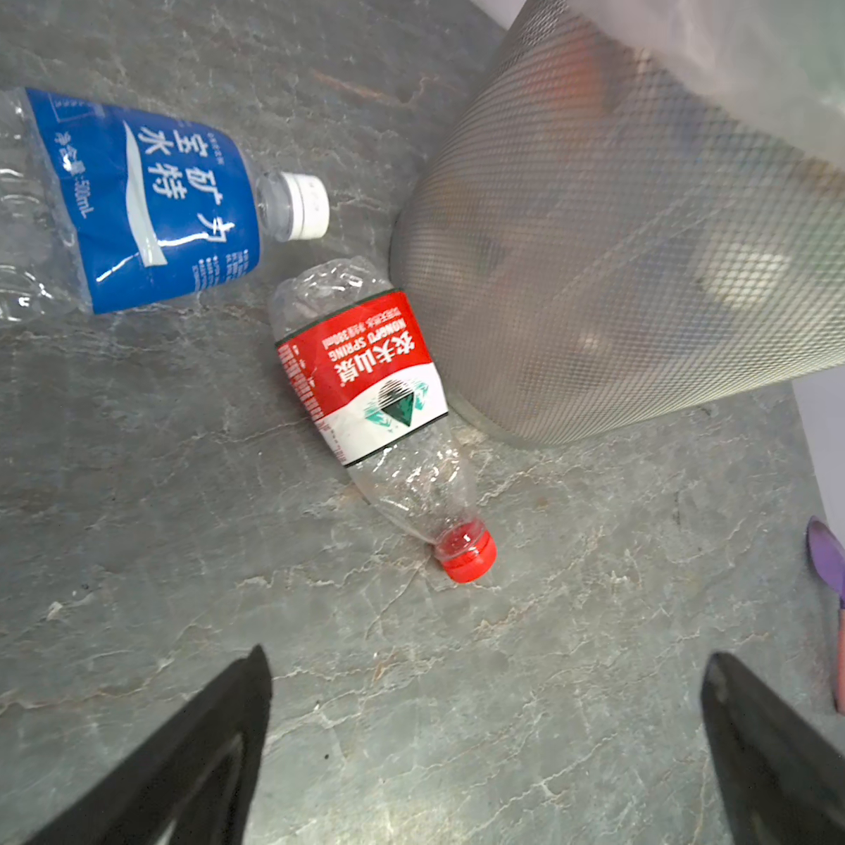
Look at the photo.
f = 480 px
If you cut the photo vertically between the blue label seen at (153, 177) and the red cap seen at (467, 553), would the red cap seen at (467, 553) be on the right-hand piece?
Yes.

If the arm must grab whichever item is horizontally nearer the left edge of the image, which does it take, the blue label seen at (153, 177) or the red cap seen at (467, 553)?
The blue label.

